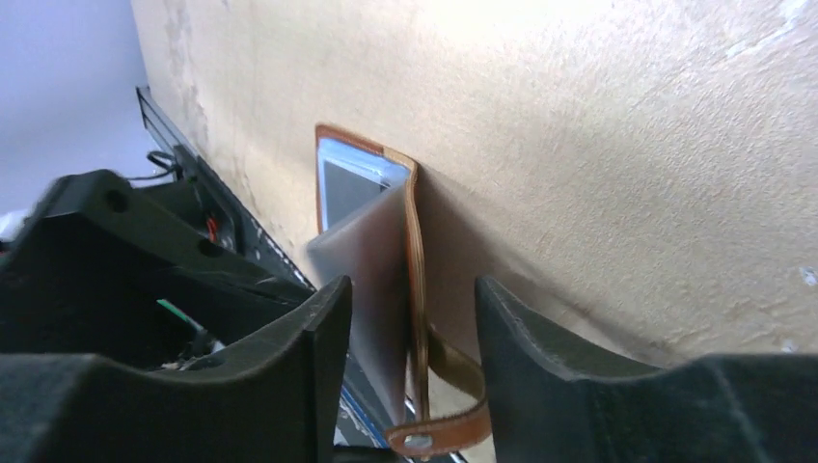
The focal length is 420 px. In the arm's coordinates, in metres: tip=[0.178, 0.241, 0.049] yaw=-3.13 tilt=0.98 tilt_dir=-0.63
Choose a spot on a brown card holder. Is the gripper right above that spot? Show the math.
Brown card holder: at (387, 315)
Going straight down, the gripper lands at: (485, 252)
Gap right in the image: about -0.014 m
Gap up in the image: about -0.020 m
Image right, in the arm's axes = (cos(yaw), sin(yaw)) = (cos(-3.13), sin(-3.13)) = (-1.000, -0.012)
Image up, in the arm's axes = (-sin(yaw), cos(yaw)) = (0.012, -1.000)
Move = gap right * image right + gap up * image up = -0.014 * (-1.000, -0.012) + (-0.020) * (0.012, -1.000) = (0.014, 0.020) m
New position = tip + move = (0.178, 0.241) + (0.014, 0.020) = (0.192, 0.261) m
Distance to move = sqrt(0.014^2 + 0.020^2) = 0.024 m
Lined up (within 0.02 m)? 0.024 >= 0.02, so no
